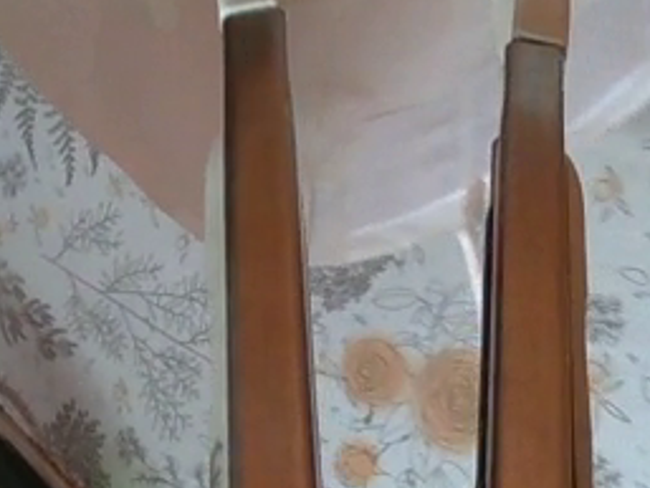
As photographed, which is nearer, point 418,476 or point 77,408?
point 418,476

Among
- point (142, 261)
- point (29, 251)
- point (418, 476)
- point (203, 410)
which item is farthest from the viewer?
point (29, 251)

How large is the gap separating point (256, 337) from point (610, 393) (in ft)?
0.869

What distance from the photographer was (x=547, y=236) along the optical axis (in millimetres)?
93

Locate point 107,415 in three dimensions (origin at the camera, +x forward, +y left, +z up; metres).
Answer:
(0.487, 0.107, -0.085)

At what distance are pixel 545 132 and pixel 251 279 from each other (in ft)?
0.106

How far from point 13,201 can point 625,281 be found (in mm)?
347

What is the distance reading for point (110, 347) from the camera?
0.490 m

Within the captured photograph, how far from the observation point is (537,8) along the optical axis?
10.6cm

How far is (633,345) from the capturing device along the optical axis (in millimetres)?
325

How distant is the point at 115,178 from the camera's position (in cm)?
49.8

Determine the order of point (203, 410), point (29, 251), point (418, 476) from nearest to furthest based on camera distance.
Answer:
1. point (418, 476)
2. point (203, 410)
3. point (29, 251)

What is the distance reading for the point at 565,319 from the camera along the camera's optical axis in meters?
0.089

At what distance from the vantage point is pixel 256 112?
0.101m

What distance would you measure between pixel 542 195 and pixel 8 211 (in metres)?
0.492

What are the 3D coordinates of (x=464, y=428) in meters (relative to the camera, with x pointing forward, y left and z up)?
(0.363, -0.052, -0.069)

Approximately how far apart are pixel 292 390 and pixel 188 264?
1.245ft

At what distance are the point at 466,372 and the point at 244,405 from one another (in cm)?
28.7

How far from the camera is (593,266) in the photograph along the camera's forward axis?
0.338 meters

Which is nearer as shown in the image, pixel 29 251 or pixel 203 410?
pixel 203 410

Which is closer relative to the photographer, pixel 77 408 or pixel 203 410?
pixel 203 410

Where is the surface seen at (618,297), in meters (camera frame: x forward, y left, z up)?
(0.330, -0.100, -0.018)

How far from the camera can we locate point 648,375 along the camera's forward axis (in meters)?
0.321
